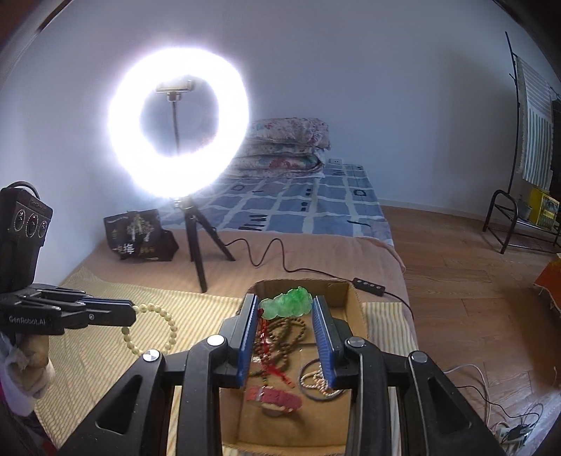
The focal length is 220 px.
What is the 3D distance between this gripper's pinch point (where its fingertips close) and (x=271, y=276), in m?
0.336

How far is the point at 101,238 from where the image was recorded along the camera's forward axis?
24.72 inches

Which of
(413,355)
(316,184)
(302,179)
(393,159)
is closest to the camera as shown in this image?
(413,355)

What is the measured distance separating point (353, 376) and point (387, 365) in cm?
1.5

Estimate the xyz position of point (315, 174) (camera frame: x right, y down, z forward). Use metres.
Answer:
(0.187, -0.381, 1.142)

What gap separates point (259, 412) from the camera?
21.6 centimetres

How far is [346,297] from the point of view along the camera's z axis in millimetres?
347

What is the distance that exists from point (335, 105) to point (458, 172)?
109.3cm

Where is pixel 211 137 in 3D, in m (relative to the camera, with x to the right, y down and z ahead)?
(-0.114, -0.172, 0.307)

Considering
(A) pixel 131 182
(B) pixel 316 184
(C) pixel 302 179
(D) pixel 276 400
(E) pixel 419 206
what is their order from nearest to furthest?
(D) pixel 276 400
(A) pixel 131 182
(B) pixel 316 184
(C) pixel 302 179
(E) pixel 419 206

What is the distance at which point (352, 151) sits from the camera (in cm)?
140.8

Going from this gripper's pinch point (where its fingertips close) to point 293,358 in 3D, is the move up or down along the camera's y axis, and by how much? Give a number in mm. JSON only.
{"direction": "down", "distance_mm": 133}

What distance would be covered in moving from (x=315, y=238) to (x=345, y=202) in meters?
0.338

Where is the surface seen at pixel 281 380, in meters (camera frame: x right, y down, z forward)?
(-0.001, 0.190, 0.259)

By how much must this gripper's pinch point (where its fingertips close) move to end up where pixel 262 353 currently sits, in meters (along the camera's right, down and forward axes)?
(-0.029, 0.126, 0.163)

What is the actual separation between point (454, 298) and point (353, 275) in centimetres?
69.2

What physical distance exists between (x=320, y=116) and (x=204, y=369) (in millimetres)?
1603

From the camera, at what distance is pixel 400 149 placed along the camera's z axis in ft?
4.245

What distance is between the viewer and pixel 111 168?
0.621 meters

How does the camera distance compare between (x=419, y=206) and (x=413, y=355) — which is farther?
(x=419, y=206)

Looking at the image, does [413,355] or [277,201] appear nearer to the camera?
[413,355]

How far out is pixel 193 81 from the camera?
0.828 feet

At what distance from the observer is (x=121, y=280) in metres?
0.455

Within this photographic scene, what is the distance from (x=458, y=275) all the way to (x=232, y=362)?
3.928ft

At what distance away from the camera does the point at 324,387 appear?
0.241 m

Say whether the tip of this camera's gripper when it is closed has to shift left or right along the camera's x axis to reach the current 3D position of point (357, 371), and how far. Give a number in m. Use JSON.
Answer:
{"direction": "right", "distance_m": 0.027}
